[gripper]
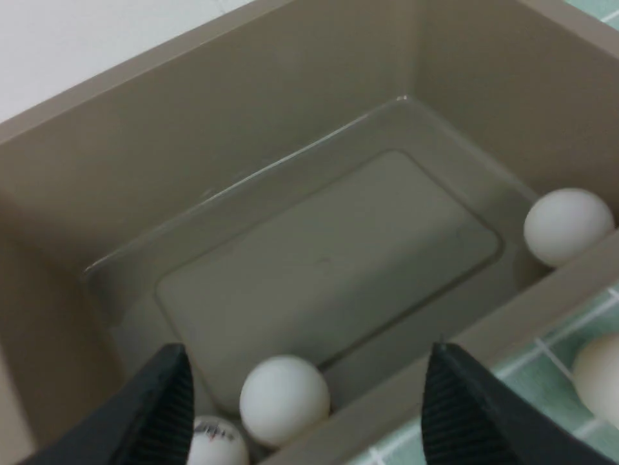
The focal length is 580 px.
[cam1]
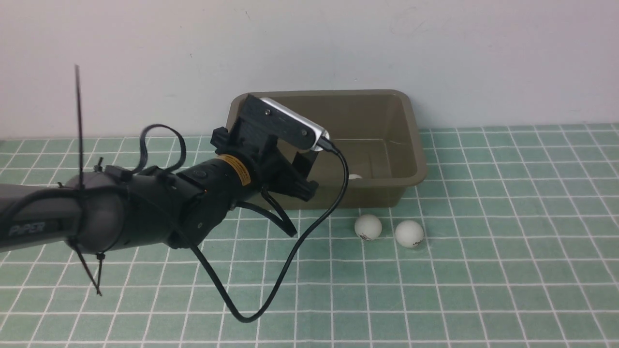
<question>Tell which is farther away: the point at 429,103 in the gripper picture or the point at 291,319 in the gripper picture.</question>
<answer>The point at 429,103 in the gripper picture.</answer>
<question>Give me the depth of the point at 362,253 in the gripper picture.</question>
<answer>310 mm.</answer>
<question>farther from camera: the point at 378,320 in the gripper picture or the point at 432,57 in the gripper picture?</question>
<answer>The point at 432,57 in the gripper picture.</answer>
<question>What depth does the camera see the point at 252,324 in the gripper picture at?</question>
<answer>293 mm.</answer>
